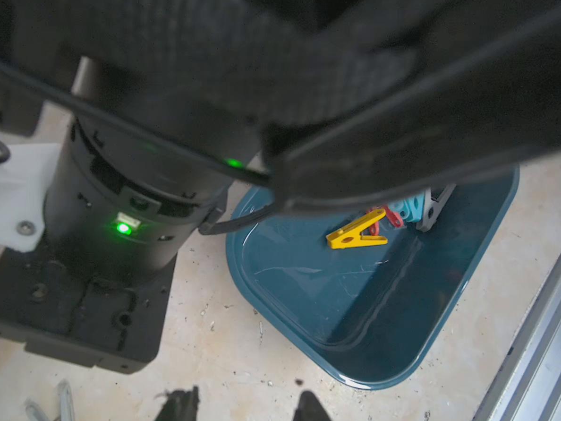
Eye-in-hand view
| the worktop at (235, 351)/the point at (540, 230) farther from lens | The point at (540, 230). |
| direct distance the worktop at (235, 351)–the storage box at (357, 307) | 114mm. |
| nearer of the point at (198, 333) and the point at (422, 389) | The point at (198, 333). |
| foreground pick, the point at (546, 279) vs the point at (330, 342) | The point at (330, 342). |
| the storage box at (357, 307) depth estimate | 294mm. |
